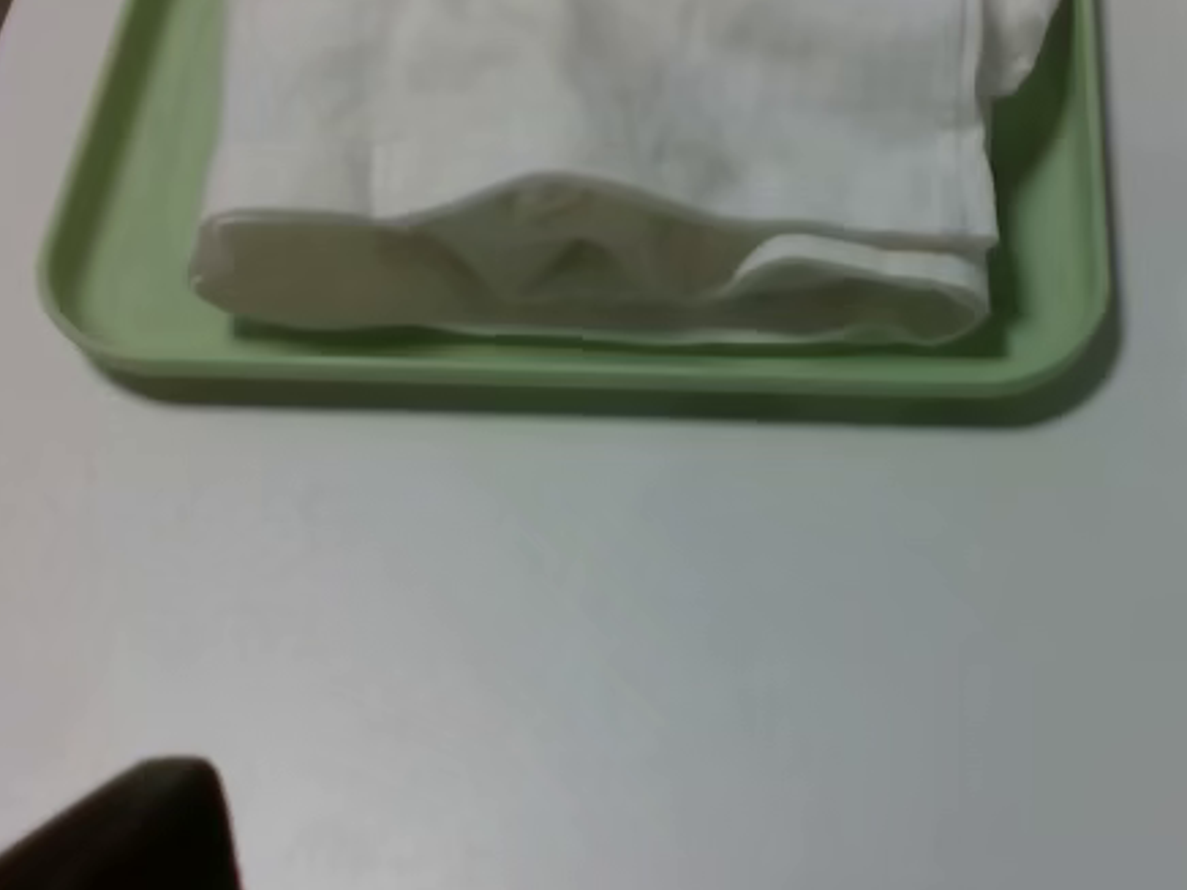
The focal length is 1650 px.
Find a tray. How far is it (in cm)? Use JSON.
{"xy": [121, 300], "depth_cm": 34.7}
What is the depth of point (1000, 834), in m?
0.287
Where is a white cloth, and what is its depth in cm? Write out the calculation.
Pixel: (592, 61)
Edge pixels: (228, 53), (985, 66)
Size in pixels = sqrt((985 - 228)^2 + (66 - 53)^2) = 757 px
Real size ≈ 15.3 cm
Distance from the camera = focal length * real size / size in pixels = 1650 * 15.3 / 757 = 33.3 cm
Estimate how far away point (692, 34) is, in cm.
33.7
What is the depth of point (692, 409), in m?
0.335
